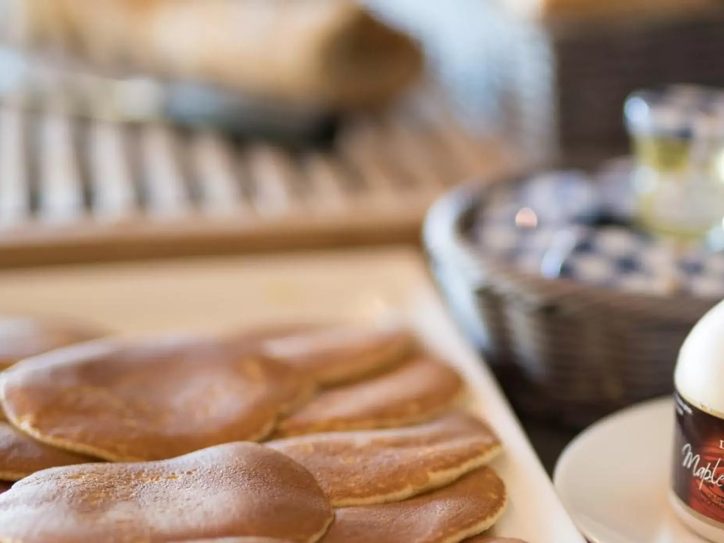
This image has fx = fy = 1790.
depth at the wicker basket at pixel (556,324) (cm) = 67.7
